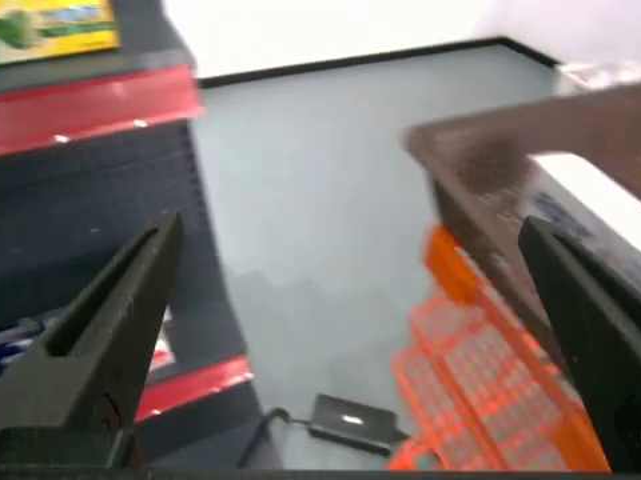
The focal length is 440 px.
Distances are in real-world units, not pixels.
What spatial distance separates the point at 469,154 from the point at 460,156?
0.45 inches

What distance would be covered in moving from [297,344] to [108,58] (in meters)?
0.950

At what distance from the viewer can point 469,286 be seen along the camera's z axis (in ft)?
1.317

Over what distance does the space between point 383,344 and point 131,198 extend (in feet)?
2.566

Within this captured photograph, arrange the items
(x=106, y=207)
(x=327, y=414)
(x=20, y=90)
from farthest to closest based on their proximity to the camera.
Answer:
(x=327, y=414)
(x=106, y=207)
(x=20, y=90)

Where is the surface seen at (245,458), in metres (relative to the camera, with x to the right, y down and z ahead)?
(-0.150, 0.436, 0.870)

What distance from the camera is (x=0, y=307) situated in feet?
2.234

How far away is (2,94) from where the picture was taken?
32.2 cm

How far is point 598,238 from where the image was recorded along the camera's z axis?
0.353 m

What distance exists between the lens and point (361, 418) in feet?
3.283

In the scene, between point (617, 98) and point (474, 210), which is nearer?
point (474, 210)

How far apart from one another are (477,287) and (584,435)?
0.456 ft

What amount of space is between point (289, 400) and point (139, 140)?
0.741 metres

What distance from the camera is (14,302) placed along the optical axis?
2.257 feet

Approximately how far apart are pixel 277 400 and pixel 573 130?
904mm

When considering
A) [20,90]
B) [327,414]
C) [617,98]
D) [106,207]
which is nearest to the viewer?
[20,90]

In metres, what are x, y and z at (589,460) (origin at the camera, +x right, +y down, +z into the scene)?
(0.191, 0.157, 0.305)

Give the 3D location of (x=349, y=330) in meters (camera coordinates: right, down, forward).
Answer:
(0.083, 0.255, 1.236)

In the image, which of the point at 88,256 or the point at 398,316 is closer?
the point at 88,256

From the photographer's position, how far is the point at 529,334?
0.350 metres

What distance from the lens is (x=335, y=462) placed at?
3.177 ft

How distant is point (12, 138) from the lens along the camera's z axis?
0.331m

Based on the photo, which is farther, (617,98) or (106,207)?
(106,207)
